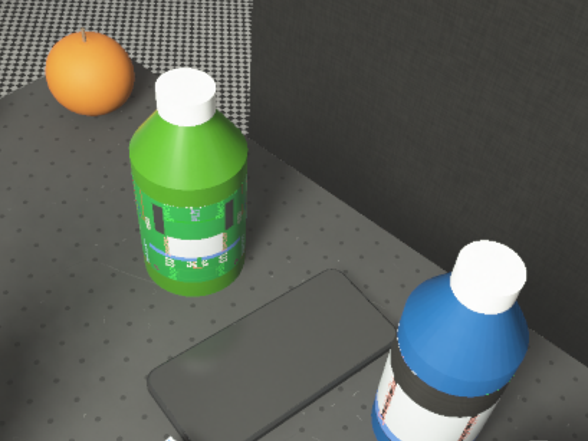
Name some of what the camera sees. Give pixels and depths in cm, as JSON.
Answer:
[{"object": "bottle", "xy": [452, 358], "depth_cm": 32.0}]

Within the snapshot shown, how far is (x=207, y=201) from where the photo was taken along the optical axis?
1.318 ft

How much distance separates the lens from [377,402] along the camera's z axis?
1.305 ft

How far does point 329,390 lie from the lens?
423 millimetres

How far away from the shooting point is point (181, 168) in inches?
15.31

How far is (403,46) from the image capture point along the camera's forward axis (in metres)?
0.654

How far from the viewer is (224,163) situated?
1.302 feet
